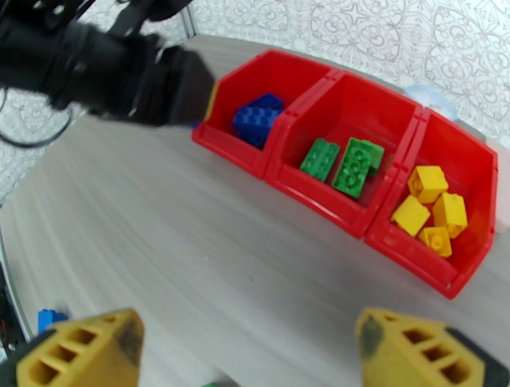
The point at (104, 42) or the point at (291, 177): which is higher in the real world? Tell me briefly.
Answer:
The one that's higher is the point at (104, 42).
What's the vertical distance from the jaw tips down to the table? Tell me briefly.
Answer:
To bring its tips level with the table, the hand must descend 6.2 inches.
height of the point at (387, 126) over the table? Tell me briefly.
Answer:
Relative to the table, the height of the point at (387, 126) is 1.2 inches.
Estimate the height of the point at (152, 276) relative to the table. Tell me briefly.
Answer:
The point at (152, 276) is 0.0 inches above the table.
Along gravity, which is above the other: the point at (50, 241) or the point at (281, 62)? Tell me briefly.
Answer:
The one that's higher is the point at (281, 62).
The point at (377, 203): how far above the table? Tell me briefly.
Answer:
Measured up from the table, the point at (377, 203) is at 2.4 inches.
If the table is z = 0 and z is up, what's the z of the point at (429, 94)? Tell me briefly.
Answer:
Relative to the table, the height of the point at (429, 94) is 1.5 inches.
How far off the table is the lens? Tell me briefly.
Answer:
The lens's height over the table is 10.1 inches.
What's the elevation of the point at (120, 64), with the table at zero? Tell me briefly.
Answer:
The point at (120, 64) is 7.8 inches above the table.
